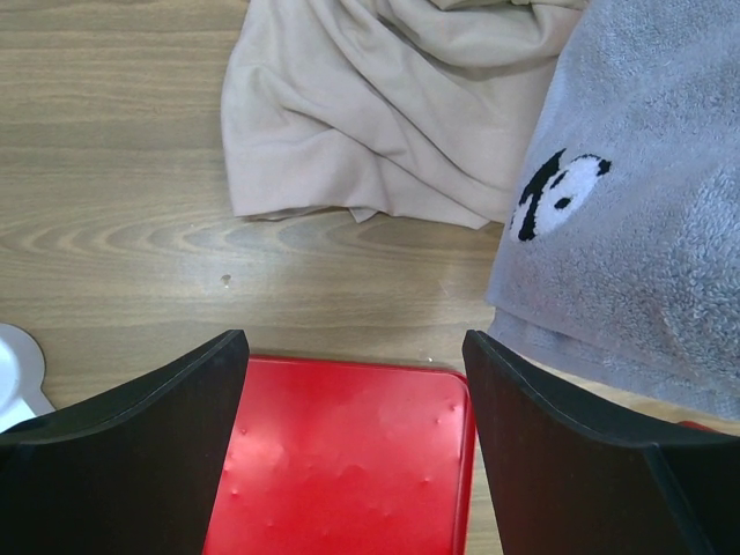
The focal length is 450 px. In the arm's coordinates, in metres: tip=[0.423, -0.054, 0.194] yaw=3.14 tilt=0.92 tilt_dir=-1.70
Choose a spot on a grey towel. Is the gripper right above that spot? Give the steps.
Grey towel: at (615, 288)
Where the gripper would land: (325, 317)
Error right in the image ≈ 0.075 m
Error up in the image ≈ 0.016 m
Image right, in the arm's axes = (cos(yaw), sin(yaw)) = (cos(3.14), sin(3.14)) = (-1.000, 0.002)
Image up, in the arm's axes = (-sin(yaw), cos(yaw)) = (-0.002, -1.000)
Move = error right × image right + error up × image up = 0.075 × (-1.000, 0.002) + 0.016 × (-0.002, -1.000) = (-0.075, -0.016) m
New position = tip + move = (0.423, -0.054) + (-0.075, -0.016) = (0.348, -0.070) m
Distance to move = √((-0.075)² + (-0.016)²) = 0.077 m
Lined up (within 0.02 m)? 0.077 ≥ 0.02, so no
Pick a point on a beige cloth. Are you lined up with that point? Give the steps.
Beige cloth: at (391, 106)
Where the gripper would land: (325, 317)
Error right in the image ≈ 0.043 m
Error up in the image ≈ 0.142 m
Image right, in the arm's axes = (cos(yaw), sin(yaw)) = (cos(3.14), sin(3.14)) = (-1.000, 0.002)
Image up, in the arm's axes = (-sin(yaw), cos(yaw)) = (-0.002, -1.000)
Move = error right × image right + error up × image up = 0.043 × (-1.000, 0.002) + 0.142 × (-0.002, -1.000) = (-0.043, -0.142) m
New position = tip + move = (0.423, -0.054) + (-0.043, -0.142) = (0.380, -0.196) m
Distance to move = √((-0.043)² + (-0.142)²) = 0.148 m
Lined up (within 0.02 m)? 0.148 ≥ 0.02, so no
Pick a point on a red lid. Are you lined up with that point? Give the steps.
Red lid: at (350, 456)
Where the gripper would land: (325, 317)
Error right in the image ≈ 0.018 m
Error up in the image ≈ -0.099 m
Image right, in the arm's axes = (cos(yaw), sin(yaw)) = (cos(3.14), sin(3.14)) = (-1.000, 0.002)
Image up, in the arm's axes = (-sin(yaw), cos(yaw)) = (-0.002, -1.000)
Move = error right × image right + error up × image up = 0.018 × (-1.000, 0.002) + (-0.099) × (-0.002, -1.000) = (-0.018, 0.099) m
New position = tip + move = (0.423, -0.054) + (-0.018, 0.099) = (0.405, 0.045) m
Distance to move = √((-0.018)² + 0.099²) = 0.101 m
Lined up (within 0.02 m)? 0.101 ≥ 0.02, so no
